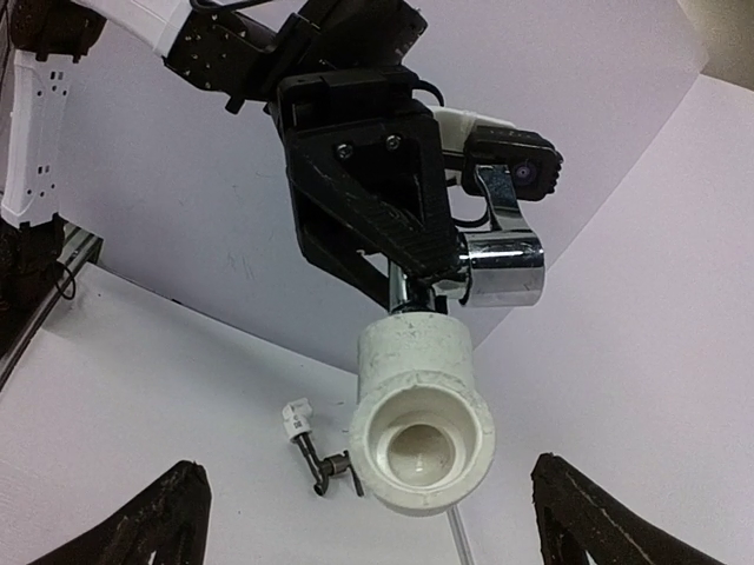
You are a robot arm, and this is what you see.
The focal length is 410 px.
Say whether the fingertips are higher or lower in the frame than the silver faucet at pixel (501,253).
Lower
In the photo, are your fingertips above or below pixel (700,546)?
Above
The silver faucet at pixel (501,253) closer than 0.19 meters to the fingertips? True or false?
True
